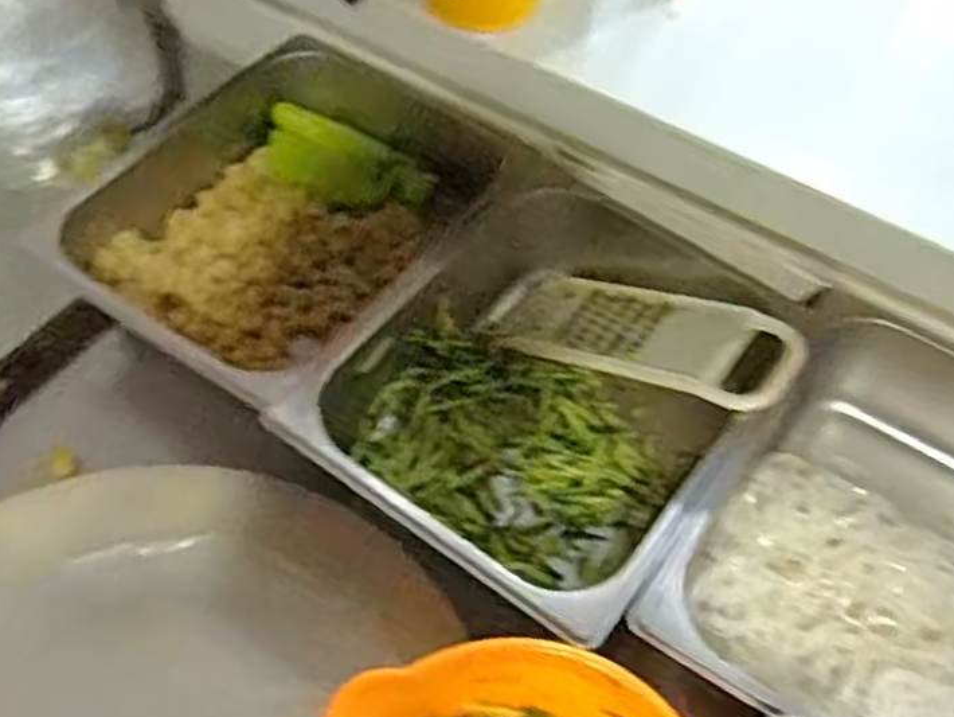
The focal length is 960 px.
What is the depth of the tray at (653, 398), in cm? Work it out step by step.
Endpoints: (400, 278), (699, 498)
True size: about 27.7 cm
Size in the image = sqrt((699 - 400)^2 + (498 - 278)^2) = 371 px
Distance = focal length * true size / size in the image = 960 * 27.7 / 371 = 71.7 cm
